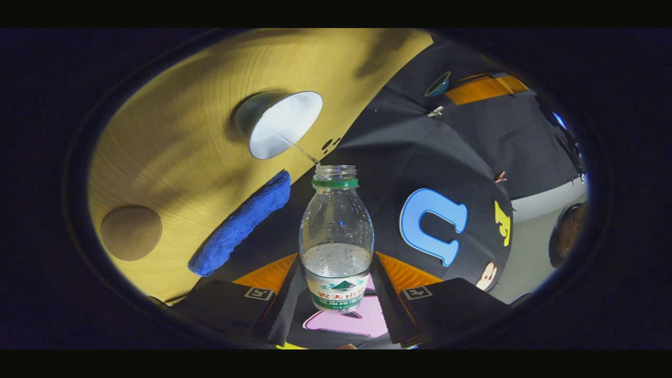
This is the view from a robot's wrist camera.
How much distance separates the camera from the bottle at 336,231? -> 0.118 m
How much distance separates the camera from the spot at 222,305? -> 0.056 m
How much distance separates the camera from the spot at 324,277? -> 0.120 m
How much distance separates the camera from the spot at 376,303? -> 0.377 m
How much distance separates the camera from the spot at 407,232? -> 0.555 m
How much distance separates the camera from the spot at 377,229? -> 0.593 m
